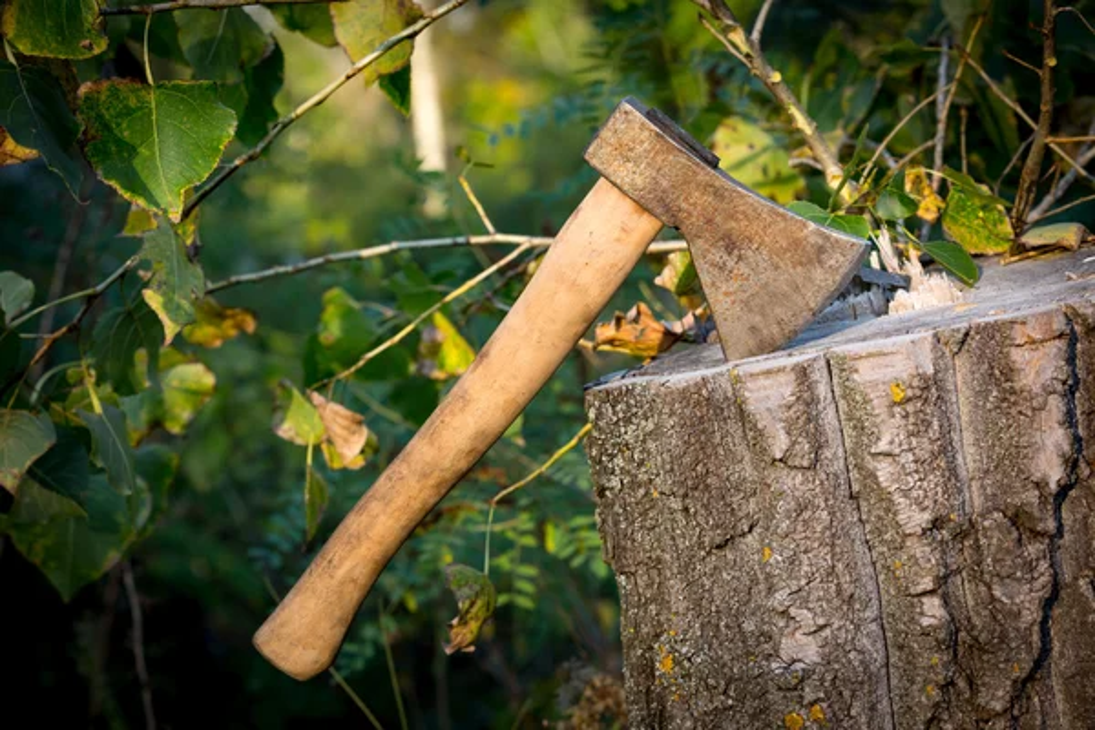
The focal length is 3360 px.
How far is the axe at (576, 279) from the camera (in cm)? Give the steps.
Edges: (677, 125), (299, 679)
True size ≈ 34.5 cm
Size in pixels = √((677 − 299)² + (679 − 125)²) = 671 px
Depth = focal length × true size ÷ size in pixels = 3360 × 34.5 ÷ 671 = 172.8 cm
